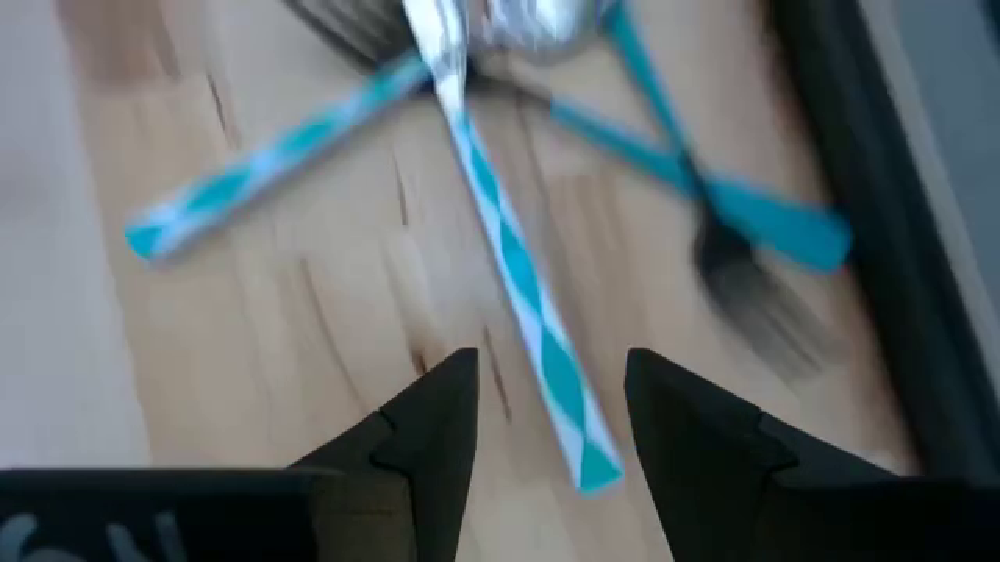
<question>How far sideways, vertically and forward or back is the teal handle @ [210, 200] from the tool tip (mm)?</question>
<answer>left 95 millimeters, up 28 millimeters, forward 45 millimeters</answer>
